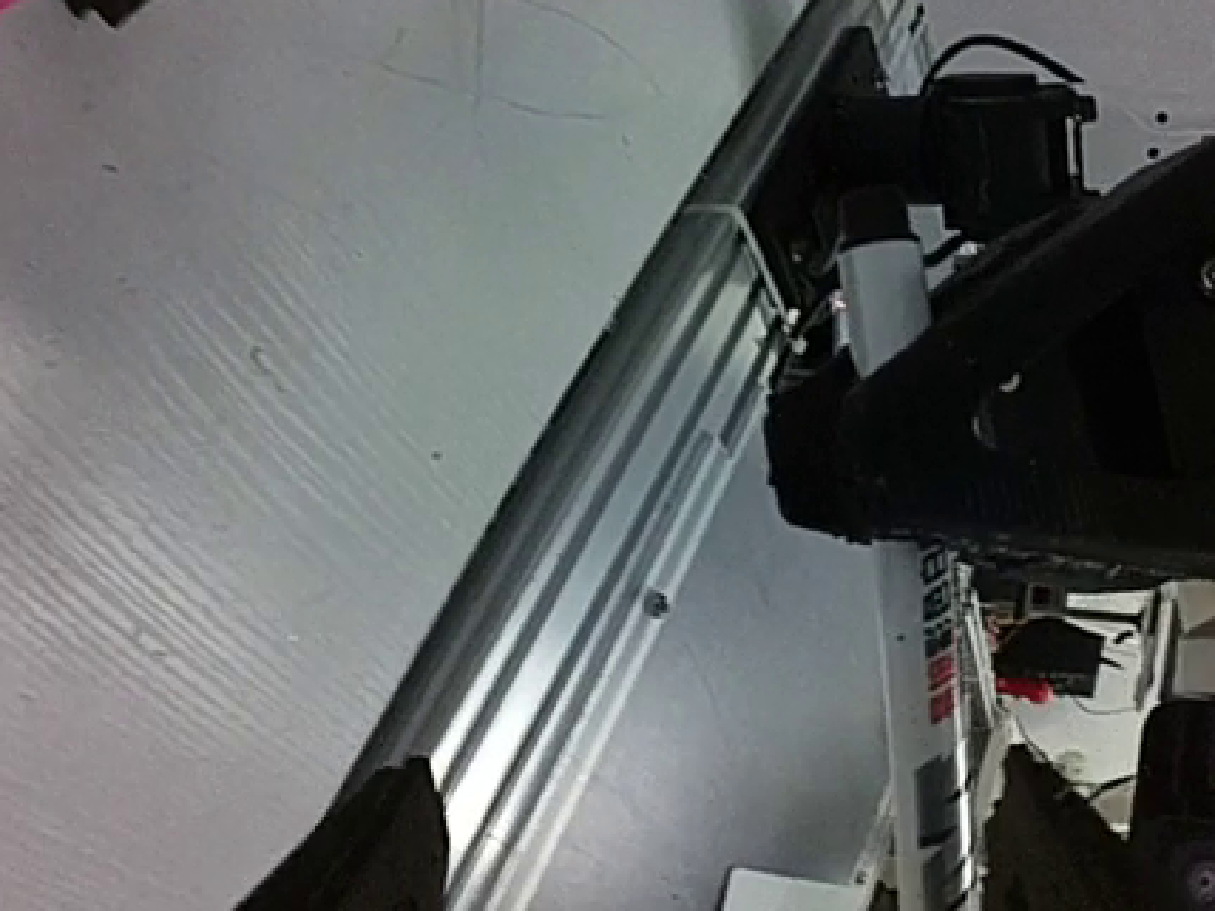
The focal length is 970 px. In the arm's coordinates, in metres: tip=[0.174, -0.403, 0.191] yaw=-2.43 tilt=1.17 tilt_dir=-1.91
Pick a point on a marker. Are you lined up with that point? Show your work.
Marker: at (932, 793)
Going straight down, the gripper lands at: (5, 558)
Offset right in the image ~ 0.022 m
Offset up in the image ~ -0.005 m
Image right, in the arm's axes = (cos(yaw), sin(yaw)) = (cos(-2.43), sin(-2.43)) = (-0.757, -0.653)
Image up, in the arm's axes = (-sin(yaw), cos(yaw)) = (0.653, -0.757)
Move = offset right * image right + offset up * image up = 0.022 * (-0.757, -0.653) + (-0.005) * (0.653, -0.757) = (-0.020, -0.011) m
New position = tip + move = (0.174, -0.403) + (-0.020, -0.011) = (0.154, -0.414) m
Length of the move = sqrt((-0.020)**2 + (-0.011)**2) = 0.023 m
Lined up (within 0.02 m)? 0.023 >= 0.02, so no
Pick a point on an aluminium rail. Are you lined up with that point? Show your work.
Aluminium rail: at (665, 367)
Going straight down, the gripper lands at: (5, 558)
Offset right in the image ~ 0.272 m
Offset up in the image ~ 0.041 m
Image right, in the arm's axes = (cos(yaw), sin(yaw)) = (cos(-2.43), sin(-2.43)) = (-0.757, -0.653)
Image up, in the arm's axes = (-sin(yaw), cos(yaw)) = (0.653, -0.757)
Move = offset right * image right + offset up * image up = 0.272 * (-0.757, -0.653) + 0.041 * (0.653, -0.757) = (-0.179, -0.209) m
New position = tip + move = (0.174, -0.403) + (-0.179, -0.209) = (-0.005, -0.612) m
Length of the move = sqrt((-0.179)**2 + (-0.209)**2) = 0.275 m
Lined up (within 0.02 m)? 0.275 >= 0.02, so no
